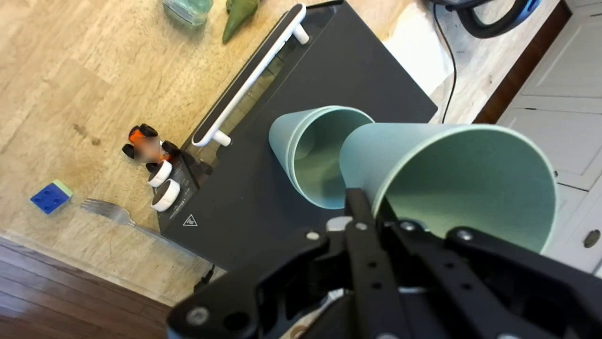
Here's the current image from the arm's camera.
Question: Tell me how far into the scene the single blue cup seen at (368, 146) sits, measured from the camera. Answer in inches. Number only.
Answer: 7.9

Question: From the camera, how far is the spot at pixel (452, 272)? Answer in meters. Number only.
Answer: 0.094

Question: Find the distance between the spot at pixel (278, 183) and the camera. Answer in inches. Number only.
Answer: 17.1

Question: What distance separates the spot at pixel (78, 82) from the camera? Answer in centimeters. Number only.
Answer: 50.9

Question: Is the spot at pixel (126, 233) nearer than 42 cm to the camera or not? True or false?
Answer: False

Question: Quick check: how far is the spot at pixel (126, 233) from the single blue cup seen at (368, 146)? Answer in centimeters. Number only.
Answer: 52.4

